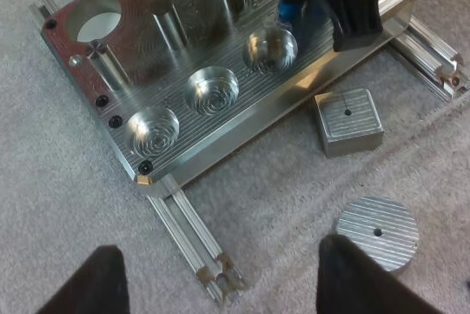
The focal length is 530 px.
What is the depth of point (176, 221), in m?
0.378
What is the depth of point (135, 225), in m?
0.406
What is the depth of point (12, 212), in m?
0.435
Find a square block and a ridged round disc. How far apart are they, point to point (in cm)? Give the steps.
Square block: at (351, 129), depth ≈ 37.4 cm
Ridged round disc: at (380, 224), depth ≈ 34.1 cm
Difference in the image plane ≈ 6.1 cm
Depth difference = 37.4 - 34.1 = 3.3 cm
Distance = √(difference in the image plane² + depth difference²) = √(6.1² + 3.3²) = 6.9 cm
